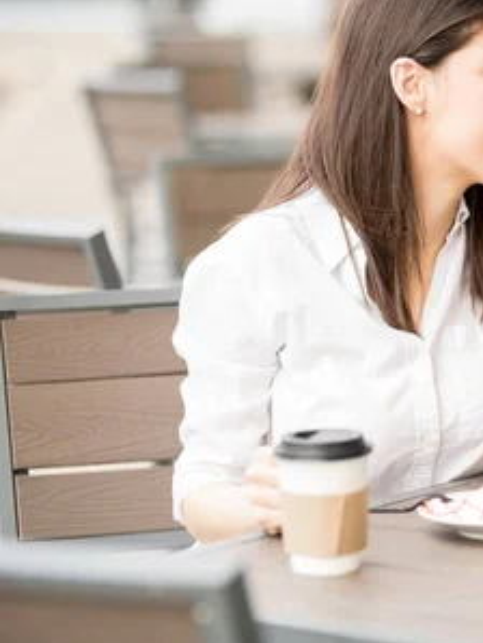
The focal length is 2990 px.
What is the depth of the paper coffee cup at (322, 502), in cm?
257.0
